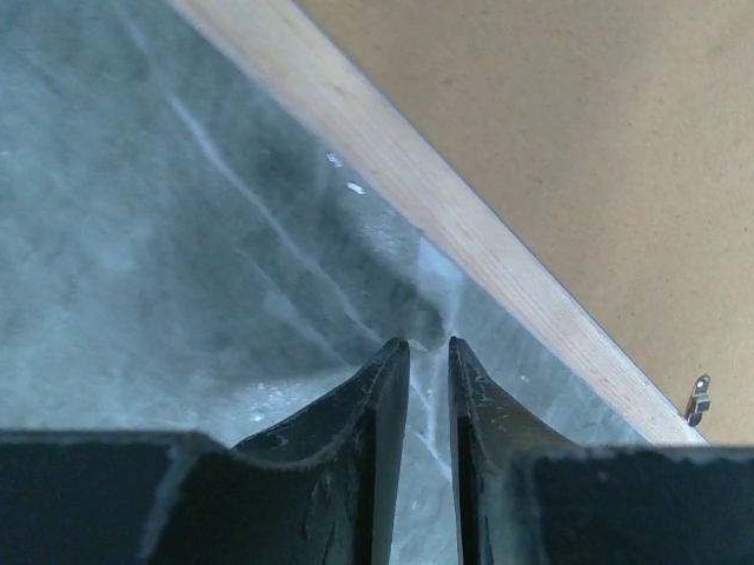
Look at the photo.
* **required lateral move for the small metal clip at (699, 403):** right
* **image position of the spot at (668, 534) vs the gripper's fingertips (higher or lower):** lower
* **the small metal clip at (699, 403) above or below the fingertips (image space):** below
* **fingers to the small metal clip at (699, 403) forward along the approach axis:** 1.3 cm
